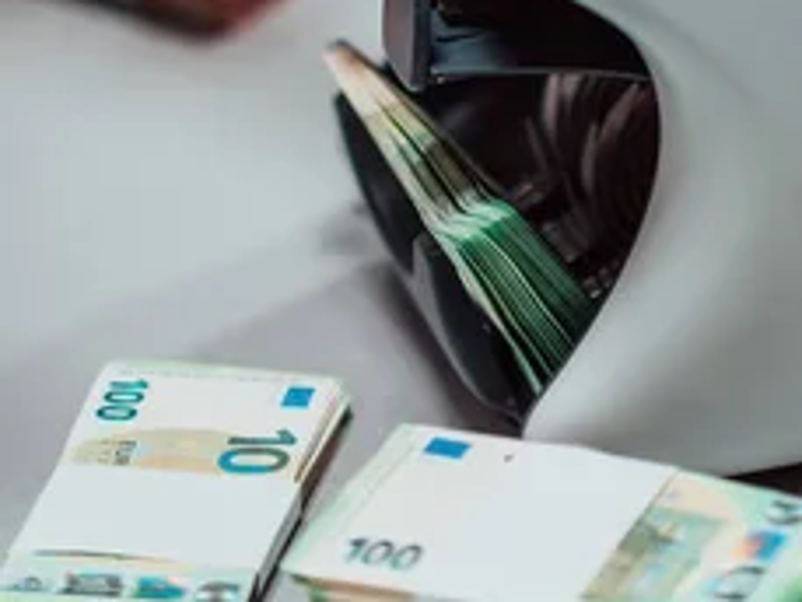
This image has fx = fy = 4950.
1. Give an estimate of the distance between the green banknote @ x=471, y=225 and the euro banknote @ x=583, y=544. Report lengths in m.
My estimate is 0.14 m.
